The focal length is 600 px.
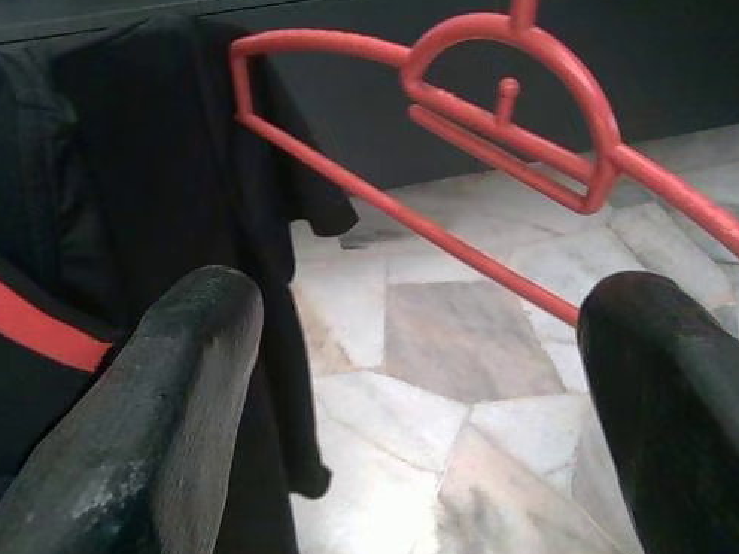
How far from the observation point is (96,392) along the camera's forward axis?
0.066 m

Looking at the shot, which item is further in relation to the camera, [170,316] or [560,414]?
[560,414]

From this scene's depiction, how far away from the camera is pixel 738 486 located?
0.195ft

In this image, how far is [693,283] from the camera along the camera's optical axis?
3.570 ft

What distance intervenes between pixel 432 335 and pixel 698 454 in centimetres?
97.8

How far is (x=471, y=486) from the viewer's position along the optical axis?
0.855 m

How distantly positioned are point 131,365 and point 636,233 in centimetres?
125.7

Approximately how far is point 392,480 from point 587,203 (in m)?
0.724

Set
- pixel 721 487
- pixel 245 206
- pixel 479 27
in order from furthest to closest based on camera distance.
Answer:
pixel 245 206 > pixel 479 27 > pixel 721 487

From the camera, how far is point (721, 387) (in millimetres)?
65

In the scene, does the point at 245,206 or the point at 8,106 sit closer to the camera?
the point at 8,106

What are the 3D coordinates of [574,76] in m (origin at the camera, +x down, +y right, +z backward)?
(-0.063, 0.064, -0.185)

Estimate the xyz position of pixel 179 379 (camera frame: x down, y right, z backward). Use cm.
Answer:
(1.1, -2.1, -6.7)

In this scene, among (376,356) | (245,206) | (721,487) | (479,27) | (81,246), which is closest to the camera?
(721,487)

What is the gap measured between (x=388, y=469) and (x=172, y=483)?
859mm

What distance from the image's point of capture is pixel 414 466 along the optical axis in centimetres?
87.9

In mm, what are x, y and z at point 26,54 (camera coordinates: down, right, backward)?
(-88, -135, -233)

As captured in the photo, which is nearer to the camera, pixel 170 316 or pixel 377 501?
pixel 170 316

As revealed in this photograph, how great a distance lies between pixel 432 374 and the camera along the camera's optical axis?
986 mm

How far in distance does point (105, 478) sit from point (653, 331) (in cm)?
6.7

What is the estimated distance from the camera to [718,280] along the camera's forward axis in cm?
109.1

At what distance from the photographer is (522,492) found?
2.781 ft

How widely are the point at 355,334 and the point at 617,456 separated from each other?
3.163ft
